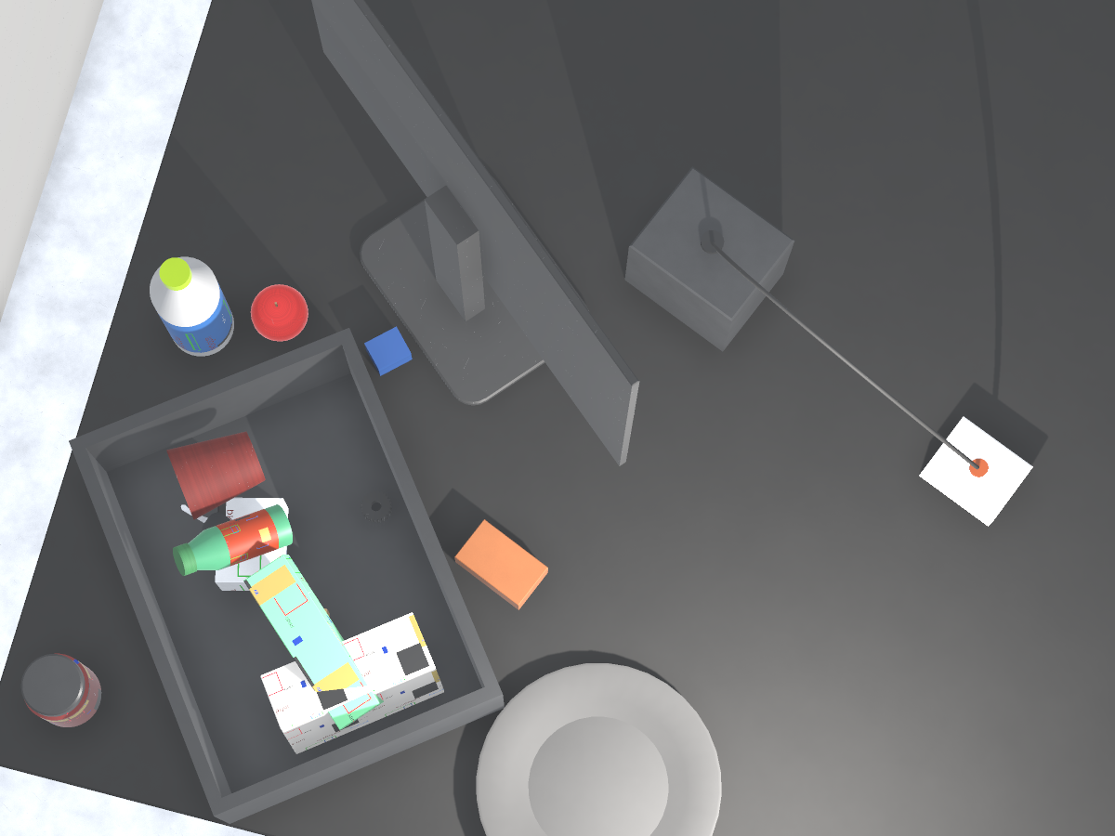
[request] Estimate depth: pixel (865, 522). (Unit: meters) Leave out the unit.
[reply] 2.47
[request] what's the real distance the block located at (388, 351) to the box located at (384, 671)
(Unit: meters) Leave out the unit.
[reply] 0.35
[request] Estimate how far from the lens the monitor located at (469, 250) is. (Unit: meters) Leave out the unit.
[reply] 2.29
[request] What's the as-the-crow-flies distance from pixel (1048, 480) to the jar located at (60, 690)? (Unit: meters) Leave out the unit.
[reply] 1.03
[request] Distance, the monitor located at (469, 250) to pixel (253, 637)? (Unit: meters) Leave out the unit.
[reply] 0.47
[request] What's the 3D distance pixel (591, 449) to pixel (865, 522)? (Unit: meters) Leave out the unit.
[reply] 0.29
[request] Checking: how far is the box located at (384, 671) from my camera right now? (Unit: meters) Leave out the unit.
[reply] 2.33
[request] Guess how far pixel (223, 458) is from the lens. (Unit: meters) Leave out the unit.
[reply] 2.37
